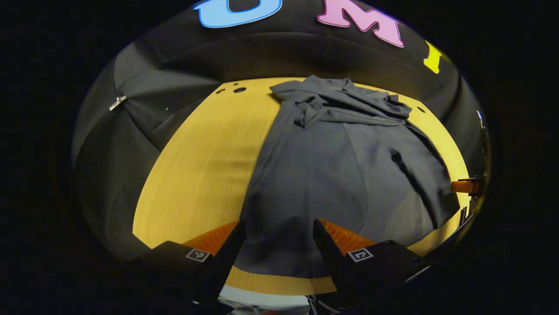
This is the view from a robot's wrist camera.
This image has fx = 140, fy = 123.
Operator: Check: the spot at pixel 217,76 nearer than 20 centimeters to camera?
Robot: no
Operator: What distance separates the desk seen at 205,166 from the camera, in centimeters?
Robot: 25.3 centimeters
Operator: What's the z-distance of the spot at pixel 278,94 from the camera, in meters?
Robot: 0.352 meters
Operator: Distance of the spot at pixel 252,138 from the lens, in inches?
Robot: 11.5 inches
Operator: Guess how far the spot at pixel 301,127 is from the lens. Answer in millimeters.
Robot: 288 millimeters
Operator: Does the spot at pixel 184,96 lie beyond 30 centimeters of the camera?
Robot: yes
